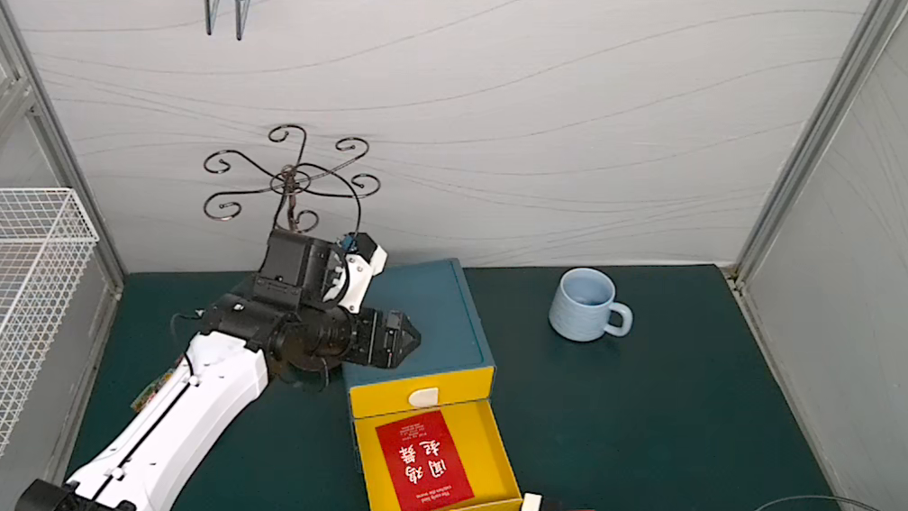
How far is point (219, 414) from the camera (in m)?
0.54
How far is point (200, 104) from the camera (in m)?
1.01
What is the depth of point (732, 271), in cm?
126.8
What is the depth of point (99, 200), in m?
1.13
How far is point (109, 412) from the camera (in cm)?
103.4
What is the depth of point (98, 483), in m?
0.46
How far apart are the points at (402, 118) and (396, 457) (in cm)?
51.1
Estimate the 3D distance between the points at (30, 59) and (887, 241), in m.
1.23
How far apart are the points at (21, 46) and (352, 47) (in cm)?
45.7
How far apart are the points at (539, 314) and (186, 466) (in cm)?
78.4
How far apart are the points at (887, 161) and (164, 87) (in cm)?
103.7
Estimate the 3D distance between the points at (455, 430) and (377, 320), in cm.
26.9
